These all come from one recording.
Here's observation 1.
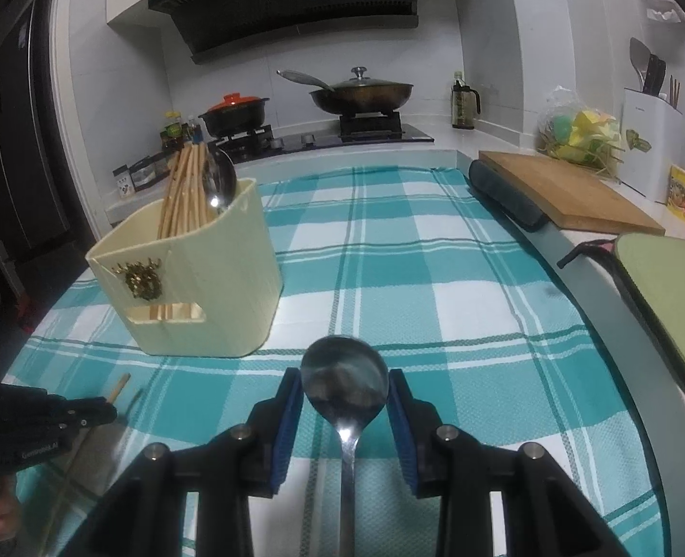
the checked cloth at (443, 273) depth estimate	307 millimetres
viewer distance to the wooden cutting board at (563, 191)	295 millimetres
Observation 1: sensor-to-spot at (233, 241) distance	208 millimetres
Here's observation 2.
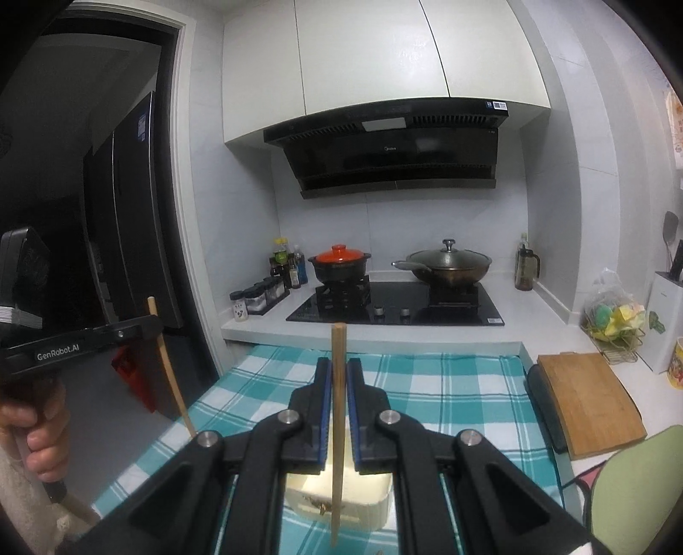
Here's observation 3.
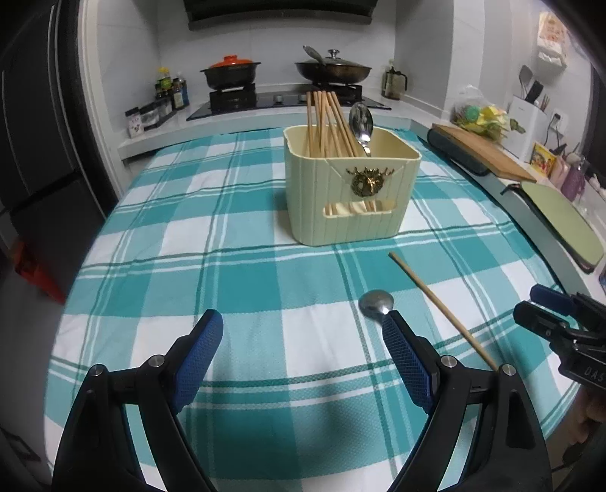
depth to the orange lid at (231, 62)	647 millimetres
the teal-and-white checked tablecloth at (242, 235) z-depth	320 millimetres
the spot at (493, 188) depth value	388 millimetres
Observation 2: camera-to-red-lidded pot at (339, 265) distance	951 millimetres
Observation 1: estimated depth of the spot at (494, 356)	210 millimetres
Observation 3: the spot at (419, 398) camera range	67 millimetres
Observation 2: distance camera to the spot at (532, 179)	803 millimetres
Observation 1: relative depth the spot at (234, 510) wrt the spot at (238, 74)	-909 millimetres
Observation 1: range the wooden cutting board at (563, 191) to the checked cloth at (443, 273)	212 millimetres
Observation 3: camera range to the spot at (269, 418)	162 millimetres
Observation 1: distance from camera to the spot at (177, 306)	215 millimetres
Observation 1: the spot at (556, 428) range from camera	147 millimetres
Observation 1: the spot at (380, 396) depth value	109 millimetres
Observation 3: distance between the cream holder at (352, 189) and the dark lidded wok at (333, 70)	729 millimetres
